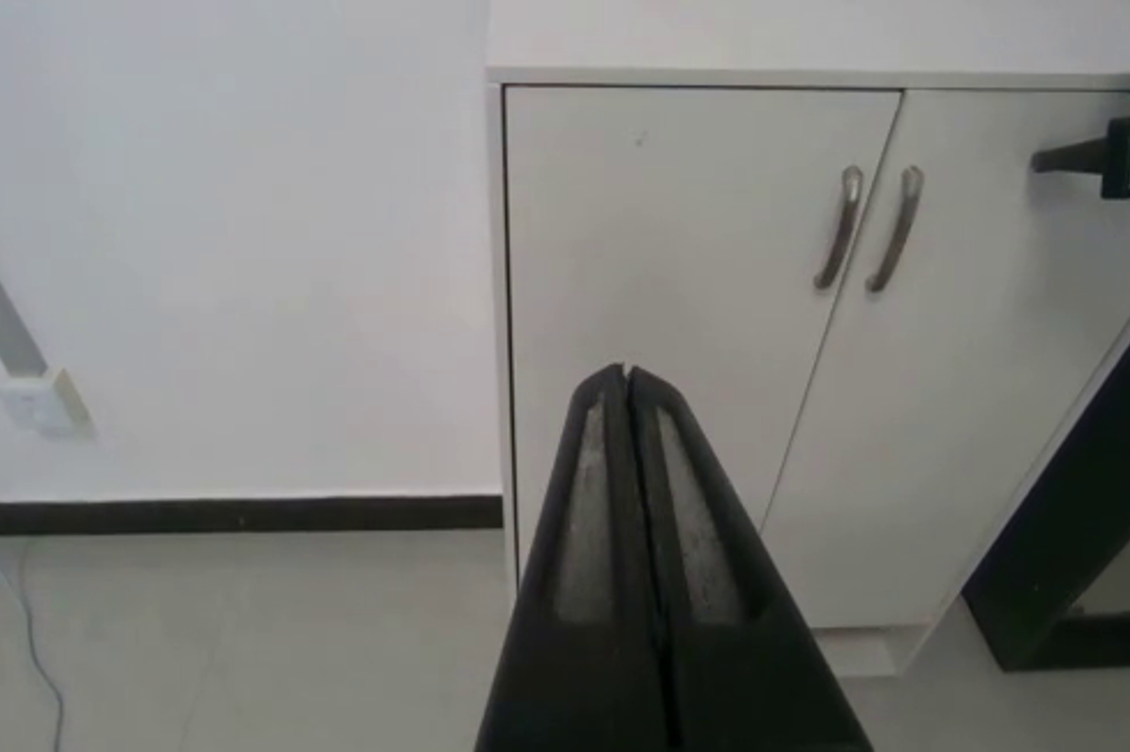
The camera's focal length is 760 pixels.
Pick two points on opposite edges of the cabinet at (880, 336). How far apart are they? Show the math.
Real size ~ 56.9 cm
Edges: (499, 336), (1128, 336)
Size in pixels = 1128 - 499 = 629 px
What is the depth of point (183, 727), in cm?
105.5
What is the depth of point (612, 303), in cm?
61.0
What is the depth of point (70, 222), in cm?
88.5
